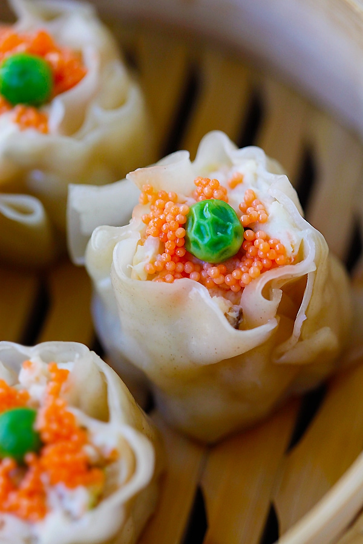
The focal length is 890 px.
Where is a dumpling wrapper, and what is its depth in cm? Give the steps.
Pixel: (196, 320)
Edge pixels: (201, 141), (245, 427)
Span in the image = sqrt((245 - 201)^2 + (427 - 141)^2) = 289 px
Real span: about 4.0 cm
Depth = focal length * real span / span in the image = 890 * 4.0 / 289 = 12.3 cm
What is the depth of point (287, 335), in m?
0.124
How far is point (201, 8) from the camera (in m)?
0.156
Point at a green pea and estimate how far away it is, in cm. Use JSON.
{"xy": [213, 231], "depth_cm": 11.3}
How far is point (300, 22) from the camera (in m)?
0.145
